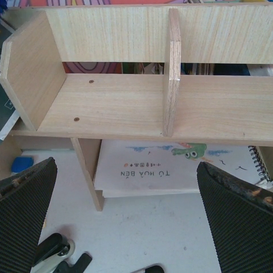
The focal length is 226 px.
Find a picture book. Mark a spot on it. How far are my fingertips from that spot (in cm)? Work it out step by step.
Where the fingertips would meet: at (126, 165), depth ≈ 14.9 cm
Picture book: at (175, 167), depth ≈ 39.2 cm
Forward = object depth − fingertip depth = 39.2 − 14.9 = 24.3 cm
Right of the fingertips ≈ 8.2 cm
Down from the fingertips ≈ 3.3 cm
Total distance = √(forward² + right² + down²) = √(24.3² + 8.2² + 3.3²) = 25.9 cm
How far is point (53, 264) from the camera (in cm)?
41.3
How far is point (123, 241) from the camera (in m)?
0.45
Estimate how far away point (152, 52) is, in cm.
35.2
